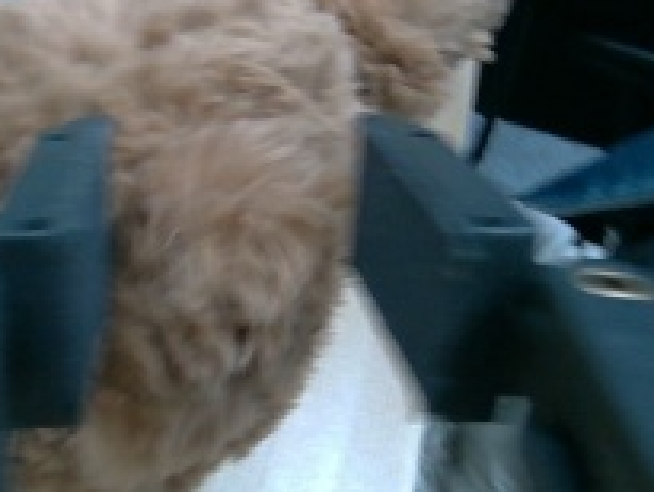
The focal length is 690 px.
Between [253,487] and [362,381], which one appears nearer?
[253,487]

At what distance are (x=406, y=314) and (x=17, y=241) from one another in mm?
50

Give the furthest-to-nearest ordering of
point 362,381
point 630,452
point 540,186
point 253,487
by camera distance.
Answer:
point 540,186
point 362,381
point 253,487
point 630,452

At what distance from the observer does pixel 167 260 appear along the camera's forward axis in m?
0.107

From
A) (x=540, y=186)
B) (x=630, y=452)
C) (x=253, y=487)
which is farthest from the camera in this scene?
(x=540, y=186)

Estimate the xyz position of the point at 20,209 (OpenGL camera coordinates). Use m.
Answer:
(-0.037, 0.004, -0.078)

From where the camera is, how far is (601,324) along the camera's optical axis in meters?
0.075

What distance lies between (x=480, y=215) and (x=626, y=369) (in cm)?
2.6

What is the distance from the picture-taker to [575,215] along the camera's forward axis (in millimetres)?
454

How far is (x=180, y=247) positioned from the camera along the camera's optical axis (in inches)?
4.19

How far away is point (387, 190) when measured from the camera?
100 millimetres

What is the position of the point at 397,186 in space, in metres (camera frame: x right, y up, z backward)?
(0.009, 0.008, -0.097)

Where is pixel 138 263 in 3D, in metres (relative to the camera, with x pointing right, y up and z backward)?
(-0.030, -0.003, -0.106)

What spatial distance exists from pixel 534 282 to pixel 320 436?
139 mm

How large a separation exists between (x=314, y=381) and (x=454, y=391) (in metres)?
0.138

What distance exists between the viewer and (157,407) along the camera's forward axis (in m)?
0.127

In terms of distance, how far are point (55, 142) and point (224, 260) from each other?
3.2 cm

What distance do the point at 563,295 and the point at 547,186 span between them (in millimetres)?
419

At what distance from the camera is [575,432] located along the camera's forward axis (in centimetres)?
7.0

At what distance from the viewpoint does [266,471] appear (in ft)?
0.648

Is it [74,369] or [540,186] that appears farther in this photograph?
[540,186]

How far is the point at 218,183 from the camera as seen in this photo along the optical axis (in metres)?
0.107

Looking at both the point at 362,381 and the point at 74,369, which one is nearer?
the point at 74,369
